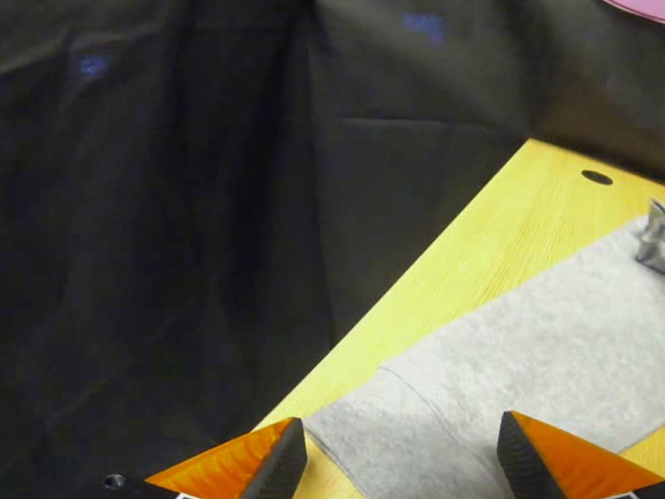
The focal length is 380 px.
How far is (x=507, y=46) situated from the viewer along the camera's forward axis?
1.562 ft

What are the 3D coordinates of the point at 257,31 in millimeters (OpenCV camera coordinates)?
(-115, -325, 404)

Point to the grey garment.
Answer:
(577, 353)

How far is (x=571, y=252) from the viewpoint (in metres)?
0.28

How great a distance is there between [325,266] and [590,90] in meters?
0.62

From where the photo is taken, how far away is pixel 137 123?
0.31 metres

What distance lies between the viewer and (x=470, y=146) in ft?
1.92

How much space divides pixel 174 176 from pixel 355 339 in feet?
0.96

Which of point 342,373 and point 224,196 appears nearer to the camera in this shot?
point 342,373

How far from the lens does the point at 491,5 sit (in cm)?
44.0

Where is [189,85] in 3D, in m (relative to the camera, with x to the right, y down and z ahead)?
(-0.168, -0.206, 0.355)

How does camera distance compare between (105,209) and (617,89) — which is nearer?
(105,209)

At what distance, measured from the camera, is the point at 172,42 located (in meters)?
0.31

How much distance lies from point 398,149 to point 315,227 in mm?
216

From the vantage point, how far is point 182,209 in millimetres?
402

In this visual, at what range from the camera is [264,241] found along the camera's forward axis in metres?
0.56

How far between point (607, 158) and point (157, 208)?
0.69 meters

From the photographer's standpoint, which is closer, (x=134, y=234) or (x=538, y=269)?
(x=538, y=269)
